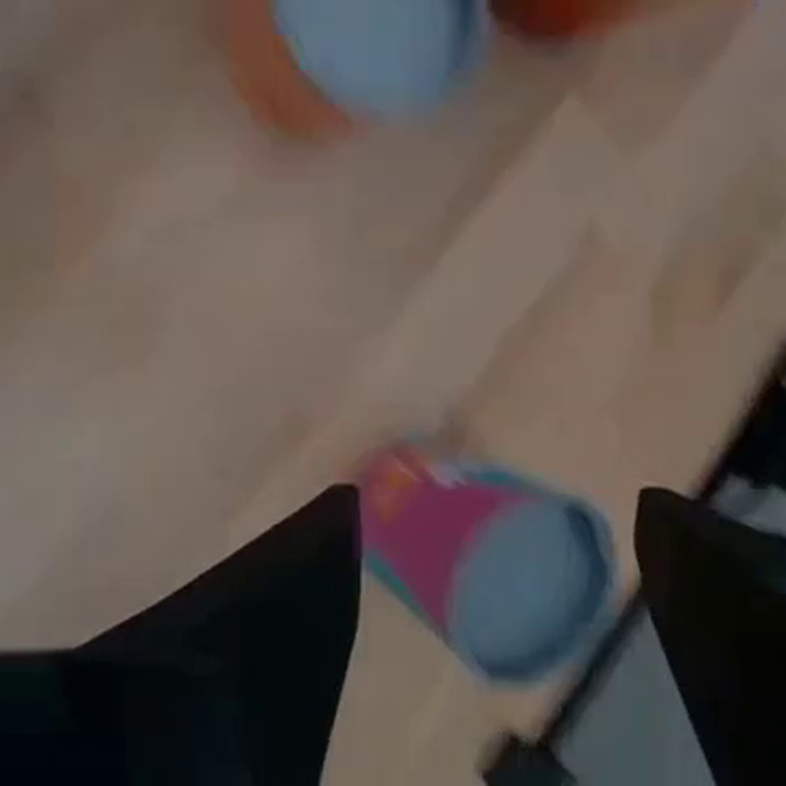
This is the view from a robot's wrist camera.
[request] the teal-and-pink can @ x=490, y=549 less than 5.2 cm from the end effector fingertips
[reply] no
